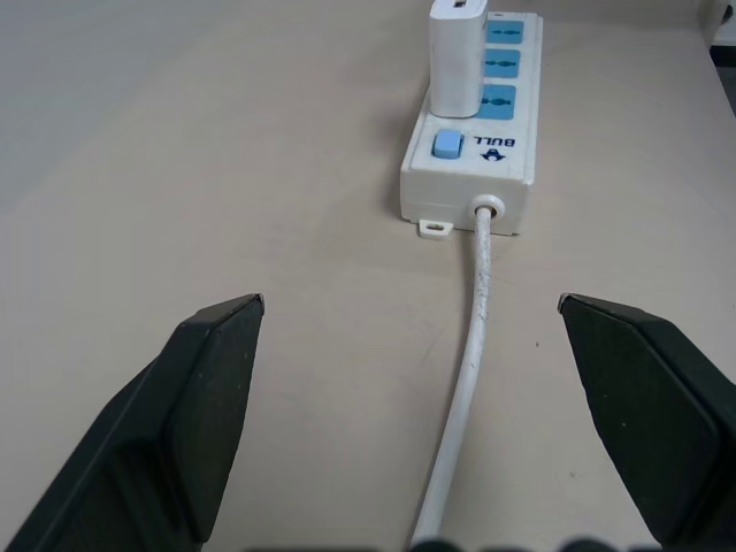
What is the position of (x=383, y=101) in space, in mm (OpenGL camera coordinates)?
(10, 111, -283)

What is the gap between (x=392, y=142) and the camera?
0.846 feet

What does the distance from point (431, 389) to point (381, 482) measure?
3.8 centimetres

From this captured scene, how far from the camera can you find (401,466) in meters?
0.155

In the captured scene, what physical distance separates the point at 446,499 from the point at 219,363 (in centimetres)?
10.6

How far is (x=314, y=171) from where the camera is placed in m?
0.248

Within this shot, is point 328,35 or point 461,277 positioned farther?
point 328,35

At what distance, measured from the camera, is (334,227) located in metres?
0.223

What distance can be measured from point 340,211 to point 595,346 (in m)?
0.160

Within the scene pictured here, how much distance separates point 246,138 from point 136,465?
0.238 m

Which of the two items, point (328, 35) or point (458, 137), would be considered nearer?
point (458, 137)

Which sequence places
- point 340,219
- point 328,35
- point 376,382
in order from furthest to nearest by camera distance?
point 328,35 → point 340,219 → point 376,382

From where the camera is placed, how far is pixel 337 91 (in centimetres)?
29.4

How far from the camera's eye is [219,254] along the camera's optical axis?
0.698 feet

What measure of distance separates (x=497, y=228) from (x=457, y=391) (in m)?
0.082

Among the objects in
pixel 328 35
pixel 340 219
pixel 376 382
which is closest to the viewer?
pixel 376 382

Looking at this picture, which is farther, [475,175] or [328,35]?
[328,35]

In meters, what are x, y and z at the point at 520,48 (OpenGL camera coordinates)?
(0.083, 0.125, -0.244)

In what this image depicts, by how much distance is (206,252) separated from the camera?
214 millimetres

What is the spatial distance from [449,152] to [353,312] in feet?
0.261

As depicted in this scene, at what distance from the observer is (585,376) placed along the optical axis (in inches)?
3.63

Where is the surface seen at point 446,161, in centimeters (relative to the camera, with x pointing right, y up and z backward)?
(3.4, 5.0, -19.4)

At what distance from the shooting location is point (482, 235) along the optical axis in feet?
0.633
